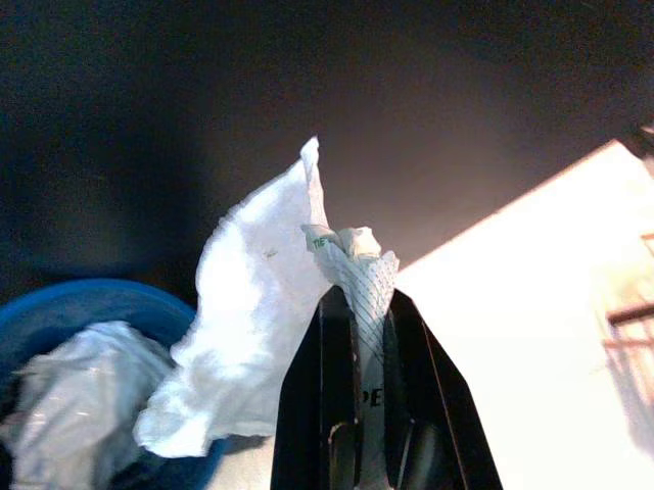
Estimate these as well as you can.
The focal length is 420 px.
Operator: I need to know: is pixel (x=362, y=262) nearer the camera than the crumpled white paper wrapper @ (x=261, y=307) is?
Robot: Yep.
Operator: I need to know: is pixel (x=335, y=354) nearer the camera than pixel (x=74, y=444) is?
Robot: Yep.
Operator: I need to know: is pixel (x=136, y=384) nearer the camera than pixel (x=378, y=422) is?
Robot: Nope.
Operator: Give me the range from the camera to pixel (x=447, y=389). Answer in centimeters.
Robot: Approx. 7.3 cm.
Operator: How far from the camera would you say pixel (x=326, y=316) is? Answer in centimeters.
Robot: Approx. 8.5 cm.
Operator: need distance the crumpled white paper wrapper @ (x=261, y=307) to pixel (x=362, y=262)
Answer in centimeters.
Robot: Approx. 6.3 cm.
